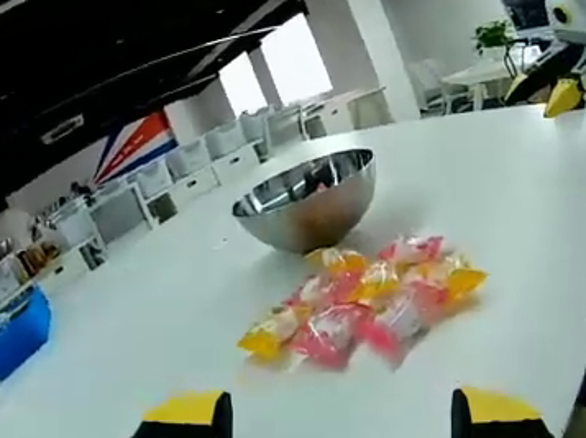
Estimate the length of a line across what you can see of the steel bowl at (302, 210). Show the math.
True size ≈ 15.7 cm
Opposite edges: (246, 227), (374, 185)
Apparent size = √((374 - 246)² + (227 - 185)²) = 135 px
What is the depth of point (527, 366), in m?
0.185
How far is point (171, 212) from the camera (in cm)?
236.0
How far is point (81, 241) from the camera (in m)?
1.841
